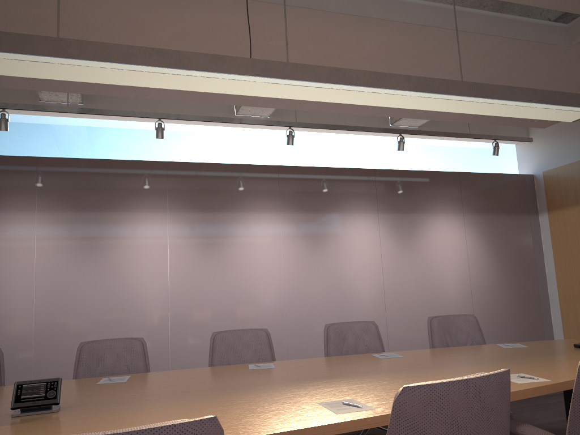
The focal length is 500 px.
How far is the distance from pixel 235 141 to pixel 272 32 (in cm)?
383

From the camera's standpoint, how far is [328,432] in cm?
182

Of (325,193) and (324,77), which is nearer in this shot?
(324,77)

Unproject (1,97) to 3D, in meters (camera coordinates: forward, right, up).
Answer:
(6.16, -3.54, 1.48)

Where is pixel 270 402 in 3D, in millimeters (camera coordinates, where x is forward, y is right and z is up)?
(2223, -86, -821)

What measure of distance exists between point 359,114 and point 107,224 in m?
3.40

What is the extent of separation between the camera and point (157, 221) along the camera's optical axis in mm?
6529

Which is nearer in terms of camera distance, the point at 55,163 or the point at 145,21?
the point at 145,21

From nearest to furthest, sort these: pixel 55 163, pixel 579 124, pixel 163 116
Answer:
pixel 163 116
pixel 55 163
pixel 579 124

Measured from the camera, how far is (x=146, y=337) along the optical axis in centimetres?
627

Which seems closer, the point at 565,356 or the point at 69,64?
the point at 69,64

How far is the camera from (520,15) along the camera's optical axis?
5383 mm

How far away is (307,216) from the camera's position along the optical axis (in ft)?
23.7

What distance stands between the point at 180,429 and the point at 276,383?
64.4 inches

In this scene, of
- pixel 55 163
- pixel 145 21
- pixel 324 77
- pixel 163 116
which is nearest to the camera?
pixel 324 77

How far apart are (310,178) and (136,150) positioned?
2474 mm

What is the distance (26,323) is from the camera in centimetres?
586

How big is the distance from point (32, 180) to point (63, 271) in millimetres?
1173

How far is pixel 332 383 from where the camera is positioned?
261cm

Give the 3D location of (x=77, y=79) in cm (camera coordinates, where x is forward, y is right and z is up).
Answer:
(266, -112, 73)

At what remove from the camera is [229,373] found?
312 cm

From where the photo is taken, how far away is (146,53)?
2622mm

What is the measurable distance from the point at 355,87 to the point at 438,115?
2.92m
